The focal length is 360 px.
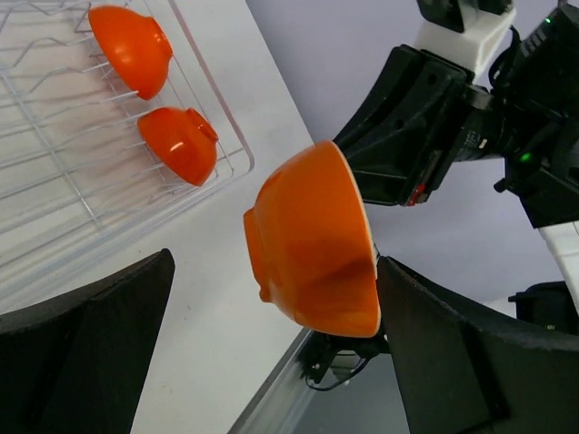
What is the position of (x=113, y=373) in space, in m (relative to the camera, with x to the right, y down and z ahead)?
(-0.050, 0.045, 0.100)

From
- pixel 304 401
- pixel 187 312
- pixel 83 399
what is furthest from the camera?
pixel 304 401

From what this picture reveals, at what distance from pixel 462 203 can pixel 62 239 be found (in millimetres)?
715

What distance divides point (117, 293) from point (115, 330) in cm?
1.1

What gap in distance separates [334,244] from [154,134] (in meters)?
0.320

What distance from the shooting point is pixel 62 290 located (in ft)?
1.265

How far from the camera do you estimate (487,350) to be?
0.214 feet

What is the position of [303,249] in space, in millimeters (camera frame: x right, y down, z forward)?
(6, 15, 166)

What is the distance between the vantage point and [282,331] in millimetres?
617

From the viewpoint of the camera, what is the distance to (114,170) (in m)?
0.456

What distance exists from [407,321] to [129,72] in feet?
1.351

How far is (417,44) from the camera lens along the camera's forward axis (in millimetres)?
248

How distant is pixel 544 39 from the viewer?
237 mm

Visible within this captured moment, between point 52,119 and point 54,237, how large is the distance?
0.141 meters

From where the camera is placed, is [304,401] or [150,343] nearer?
[150,343]

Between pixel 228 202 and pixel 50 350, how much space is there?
0.519m

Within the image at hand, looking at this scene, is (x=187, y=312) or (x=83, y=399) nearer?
(x=83, y=399)

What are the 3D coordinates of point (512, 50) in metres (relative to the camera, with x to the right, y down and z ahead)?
(0.161, -0.120, 0.255)

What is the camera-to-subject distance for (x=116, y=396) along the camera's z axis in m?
0.102

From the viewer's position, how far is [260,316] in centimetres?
58.8

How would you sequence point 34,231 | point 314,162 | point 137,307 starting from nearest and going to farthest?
point 137,307 → point 314,162 → point 34,231

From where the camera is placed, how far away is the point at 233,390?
519 millimetres

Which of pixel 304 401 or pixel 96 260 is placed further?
pixel 304 401
